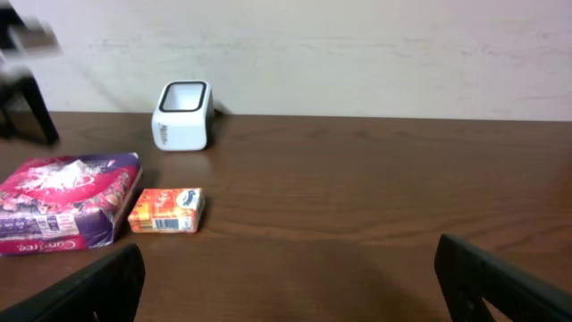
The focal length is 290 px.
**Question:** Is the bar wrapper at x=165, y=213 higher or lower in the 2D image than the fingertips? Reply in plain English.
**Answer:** The bar wrapper at x=165, y=213 is higher in the 2D image.

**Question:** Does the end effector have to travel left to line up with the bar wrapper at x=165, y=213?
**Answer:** yes

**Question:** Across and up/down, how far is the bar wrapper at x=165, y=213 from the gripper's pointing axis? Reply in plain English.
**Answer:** The in-plane displacement from the gripper axis to the bar wrapper at x=165, y=213 amounts to 5.0 in to the left and 4.3 in down.

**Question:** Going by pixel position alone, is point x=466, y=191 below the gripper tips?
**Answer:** No.

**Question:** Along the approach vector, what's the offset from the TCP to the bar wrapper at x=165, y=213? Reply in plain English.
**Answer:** Moving straight along its axis, the tool tip reaches the level of the bar wrapper at x=165, y=213 after 7.3 in.

